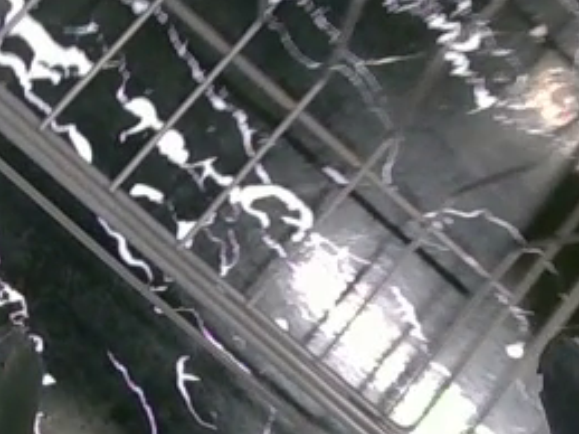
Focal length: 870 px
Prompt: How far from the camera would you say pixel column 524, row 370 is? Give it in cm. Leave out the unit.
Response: 32.9

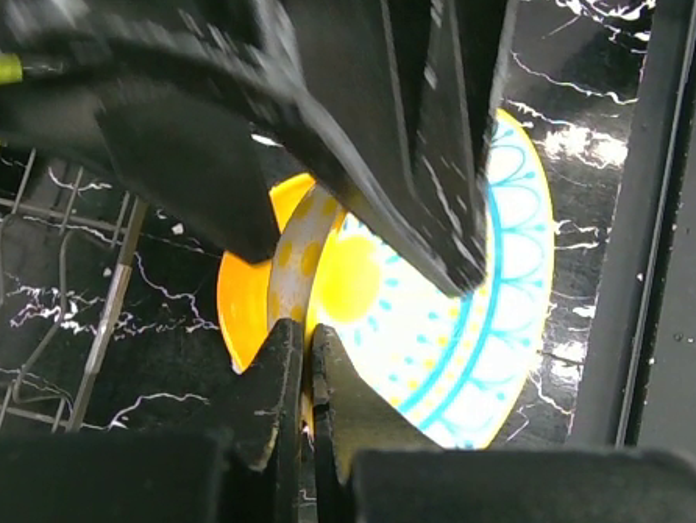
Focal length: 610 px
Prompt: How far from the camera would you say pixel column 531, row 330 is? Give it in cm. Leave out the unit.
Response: 20.6

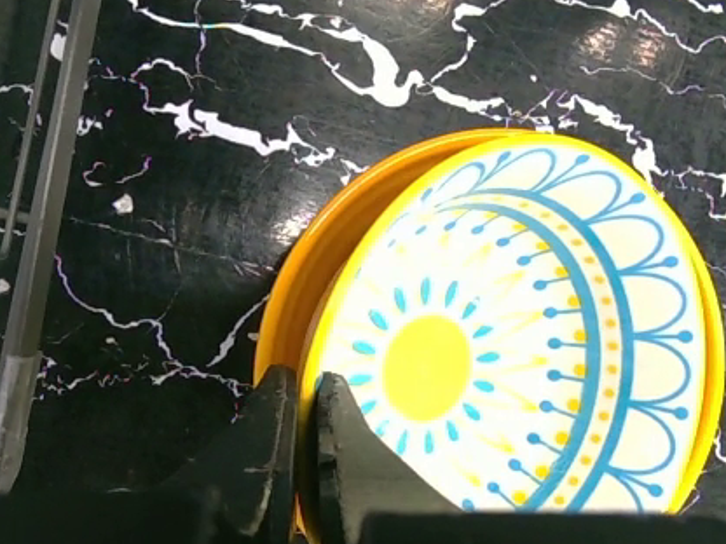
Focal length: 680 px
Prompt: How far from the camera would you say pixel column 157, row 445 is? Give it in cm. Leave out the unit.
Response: 22.7

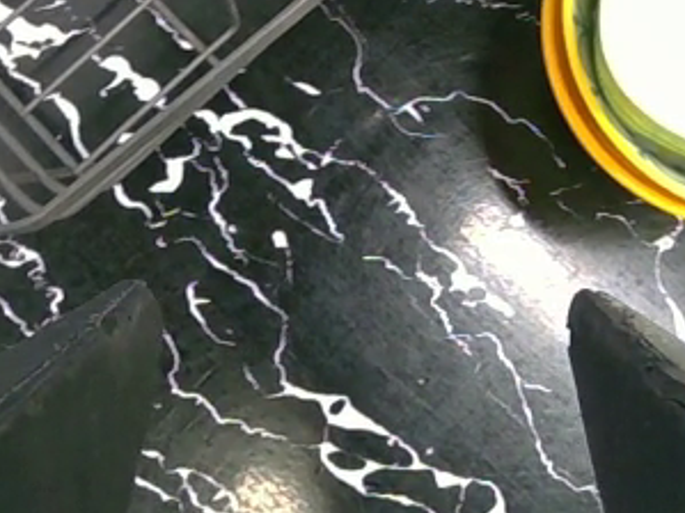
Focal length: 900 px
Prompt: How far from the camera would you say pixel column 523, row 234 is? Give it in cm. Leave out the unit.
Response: 33.9

